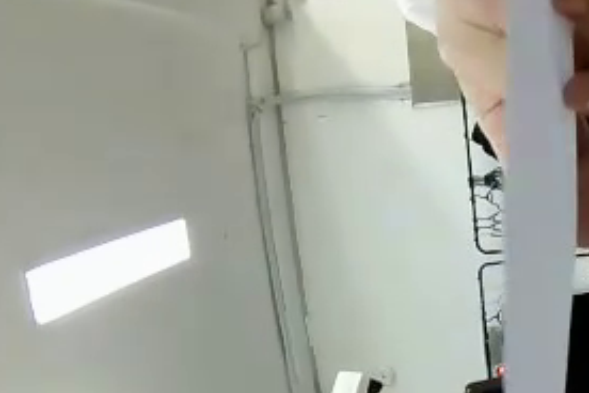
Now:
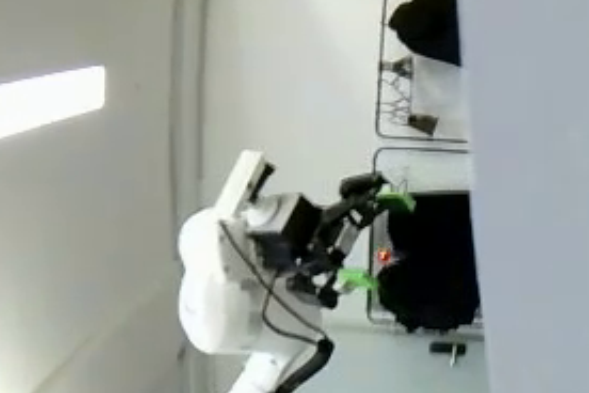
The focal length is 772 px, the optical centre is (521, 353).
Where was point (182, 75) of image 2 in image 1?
[269, 215]
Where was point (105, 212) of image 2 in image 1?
[209, 366]
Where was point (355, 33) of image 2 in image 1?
[439, 150]
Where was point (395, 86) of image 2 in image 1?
[490, 199]
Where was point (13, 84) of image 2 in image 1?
[91, 250]
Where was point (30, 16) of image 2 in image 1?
[99, 177]
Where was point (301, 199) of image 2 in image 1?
out of view
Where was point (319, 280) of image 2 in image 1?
out of view
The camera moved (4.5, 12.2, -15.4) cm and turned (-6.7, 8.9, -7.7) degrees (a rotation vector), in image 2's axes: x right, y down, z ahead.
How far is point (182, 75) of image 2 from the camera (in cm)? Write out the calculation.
Match in image 1: (269, 215)
Lens distortion: too large to triangulate
Estimated depth: about 421.3 cm
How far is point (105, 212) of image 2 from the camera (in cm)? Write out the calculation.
Match in image 1: (209, 366)
Lens distortion: too large to triangulate
Estimated depth: about 343.1 cm
